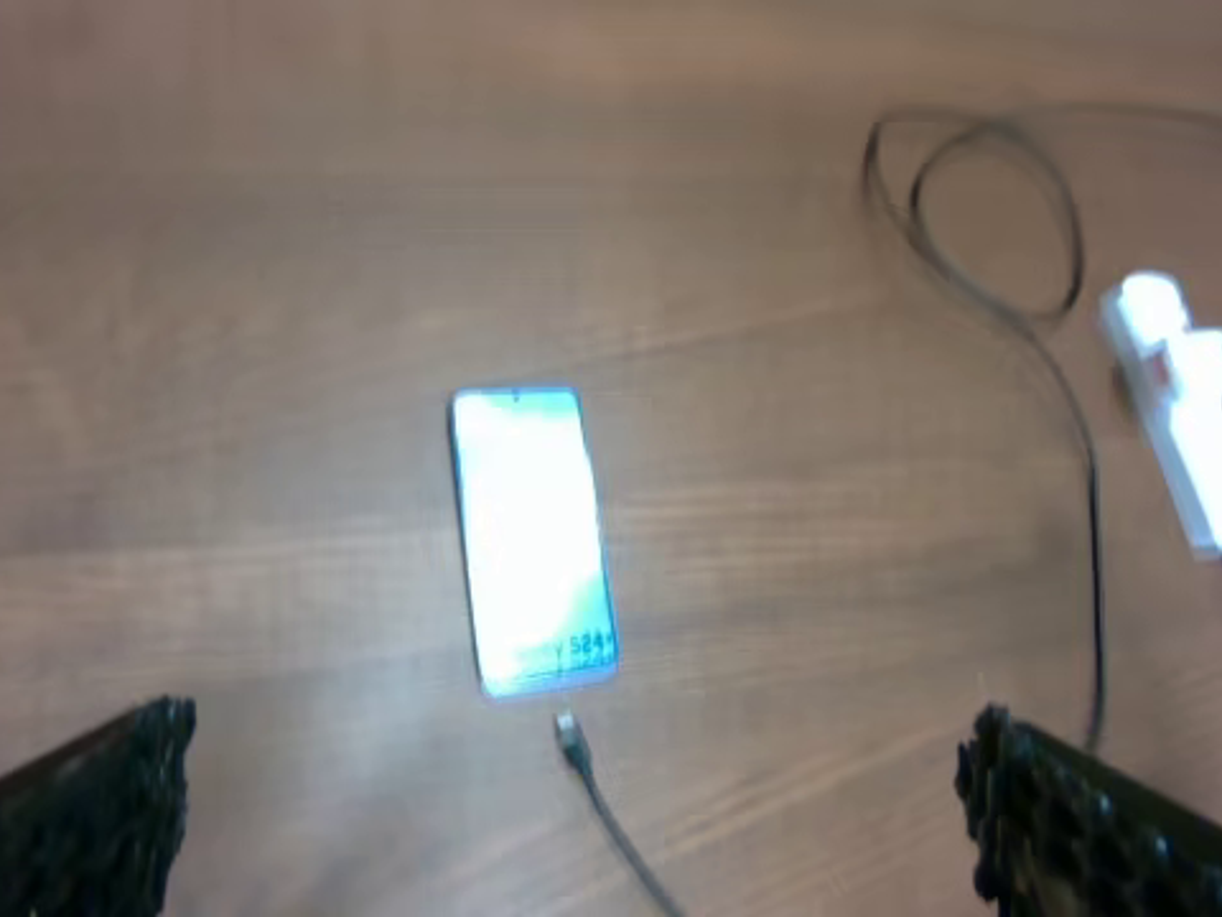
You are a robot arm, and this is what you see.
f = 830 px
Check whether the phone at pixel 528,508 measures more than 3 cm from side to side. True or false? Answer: true
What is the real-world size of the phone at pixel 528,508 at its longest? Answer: About 16.6 cm, I think.
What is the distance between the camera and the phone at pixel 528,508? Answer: Estimated at 45.9 cm.
